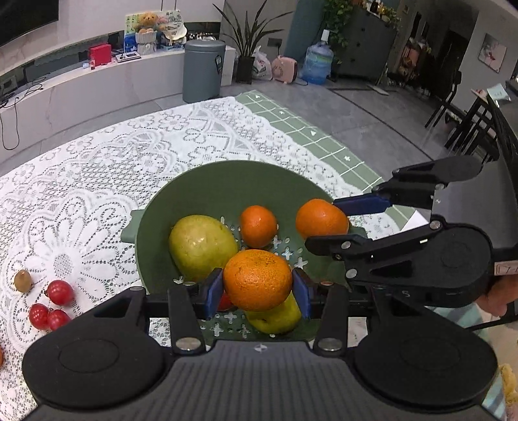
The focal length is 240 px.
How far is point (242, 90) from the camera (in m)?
1.631
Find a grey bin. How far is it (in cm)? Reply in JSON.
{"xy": [204, 57], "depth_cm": 114.3}
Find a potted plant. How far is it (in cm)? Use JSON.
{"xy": [247, 40], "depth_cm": 148.3}
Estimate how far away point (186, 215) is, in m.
0.245
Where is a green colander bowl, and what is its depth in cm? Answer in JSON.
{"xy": [220, 190], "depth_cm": 26.6}
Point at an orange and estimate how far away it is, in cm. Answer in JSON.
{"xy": [256, 277], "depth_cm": 13.3}
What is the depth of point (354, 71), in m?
2.322
